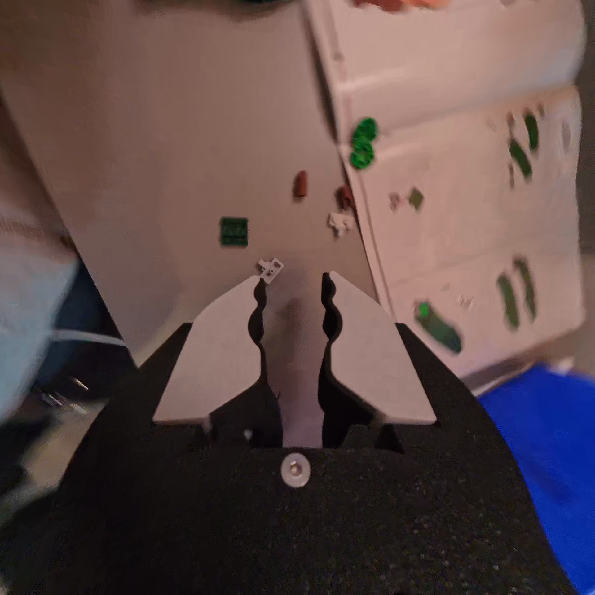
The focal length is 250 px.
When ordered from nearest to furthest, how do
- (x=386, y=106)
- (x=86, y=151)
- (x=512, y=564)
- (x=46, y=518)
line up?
(x=512, y=564), (x=86, y=151), (x=386, y=106), (x=46, y=518)

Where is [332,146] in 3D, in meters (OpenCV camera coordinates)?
(0.022, -0.096, 0.159)

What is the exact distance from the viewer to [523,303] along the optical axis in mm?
206

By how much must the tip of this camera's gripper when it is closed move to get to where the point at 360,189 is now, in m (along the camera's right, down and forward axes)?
(0.043, -0.061, 0.022)

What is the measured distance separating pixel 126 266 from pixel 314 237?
118 millimetres

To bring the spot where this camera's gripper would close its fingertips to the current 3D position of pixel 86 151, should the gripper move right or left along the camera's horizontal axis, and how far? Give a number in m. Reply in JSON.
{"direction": "left", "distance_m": 0.114}

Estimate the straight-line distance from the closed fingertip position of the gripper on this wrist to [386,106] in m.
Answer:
0.125

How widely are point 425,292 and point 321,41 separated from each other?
17.2 centimetres

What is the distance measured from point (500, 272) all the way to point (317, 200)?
157mm

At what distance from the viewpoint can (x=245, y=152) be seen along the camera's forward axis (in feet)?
0.495

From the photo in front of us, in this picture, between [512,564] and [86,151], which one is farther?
[86,151]

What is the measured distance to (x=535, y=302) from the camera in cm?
20.8

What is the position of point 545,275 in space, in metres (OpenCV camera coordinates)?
(0.204, -0.018, 0.205)

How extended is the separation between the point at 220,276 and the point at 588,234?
0.964ft

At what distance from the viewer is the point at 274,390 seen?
0.183 metres

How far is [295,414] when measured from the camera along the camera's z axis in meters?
0.189

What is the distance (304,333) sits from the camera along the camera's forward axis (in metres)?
0.179

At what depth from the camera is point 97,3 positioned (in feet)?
0.413

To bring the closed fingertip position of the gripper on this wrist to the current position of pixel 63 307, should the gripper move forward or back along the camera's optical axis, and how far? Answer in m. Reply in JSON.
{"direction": "forward", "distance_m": 0.044}

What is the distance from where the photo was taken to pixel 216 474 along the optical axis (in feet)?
0.159

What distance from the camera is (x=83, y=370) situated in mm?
249

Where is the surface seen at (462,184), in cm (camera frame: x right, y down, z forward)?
(11.8, -8.0, 17.7)

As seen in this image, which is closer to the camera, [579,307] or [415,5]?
[415,5]

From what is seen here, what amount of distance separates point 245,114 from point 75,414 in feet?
1.152

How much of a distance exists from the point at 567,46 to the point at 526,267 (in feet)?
0.484

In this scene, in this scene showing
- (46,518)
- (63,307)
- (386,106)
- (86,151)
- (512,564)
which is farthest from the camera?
(46,518)
